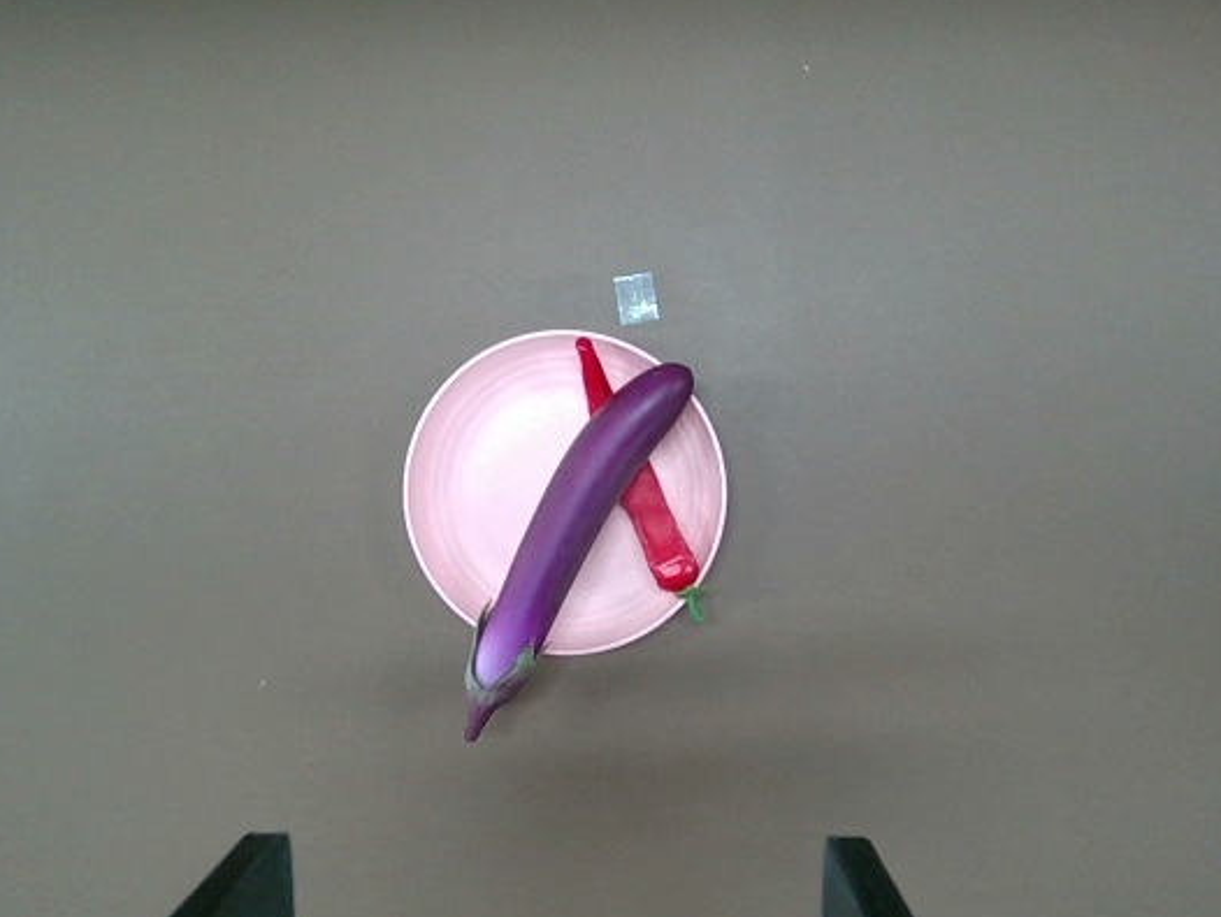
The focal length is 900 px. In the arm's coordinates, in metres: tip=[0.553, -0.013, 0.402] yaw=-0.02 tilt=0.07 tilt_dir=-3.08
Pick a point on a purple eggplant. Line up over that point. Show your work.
Purple eggplant: at (618, 437)
Where the gripper would land: (645, 561)
Gap right in the image ≈ -0.013 m
Gap up in the image ≈ 0.074 m
Image right, in the arm's axes = (cos(yaw), sin(yaw)) = (cos(-0.02), sin(-0.02)) = (1.000, -0.020)
Image up, in the arm's axes = (-sin(yaw), cos(yaw)) = (0.020, 1.000)
Move = gap right × image right + gap up × image up = -0.013 × (1.000, -0.020) + 0.074 × (0.020, 1.000) = (-0.012, 0.074) m
Goal = tip + move = (0.553, -0.013) + (-0.012, 0.074) = (0.541, 0.061) m
Length of the move = √((-0.012)² + 0.074²) = 0.075 m
Lined up to begin with (within 0.02 m)? 0.075 ≥ 0.02, so no
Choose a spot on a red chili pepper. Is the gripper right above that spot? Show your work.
Red chili pepper: at (665, 546)
Where the gripper would land: (645, 561)
Gap right in the image ≈ 0.012 m
Gap up in the image ≈ 0.009 m
Image right, in the arm's axes = (cos(yaw), sin(yaw)) = (cos(-0.02), sin(-0.02)) = (1.000, -0.020)
Image up, in the arm's axes = (-sin(yaw), cos(yaw)) = (0.020, 1.000)
Move = gap right × image right + gap up × image up = 0.012 × (1.000, -0.020) + 0.009 × (0.020, 1.000) = (0.012, 0.009) m
Goal = tip + move = (0.553, -0.013) + (0.012, 0.009) = (0.565, -0.004) m
Length of the move = √(0.012² + 0.009²) = 0.015 m
Lined up (within 0.02 m)? 0.015 < 0.02, so yes
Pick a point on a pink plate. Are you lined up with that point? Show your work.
Pink plate: at (495, 430)
Where the gripper would land: (645, 561)
Gap right in the image ≈ -0.094 m
Gap up in the image ≈ 0.079 m
Image right, in the arm's axes = (cos(yaw), sin(yaw)) = (cos(-0.02), sin(-0.02)) = (1.000, -0.020)
Image up, in the arm's axes = (-sin(yaw), cos(yaw)) = (0.020, 1.000)
Move = gap right × image right + gap up × image up = -0.094 × (1.000, -0.020) + 0.079 × (0.020, 1.000) = (-0.092, 0.081) m
Goal = tip + move = (0.553, -0.013) + (-0.092, 0.081) = (0.461, 0.068) m
Length of the move = √((-0.092)² + 0.081²) = 0.123 m
Lined up (within 0.02 m)? 0.123 ≥ 0.02, so no
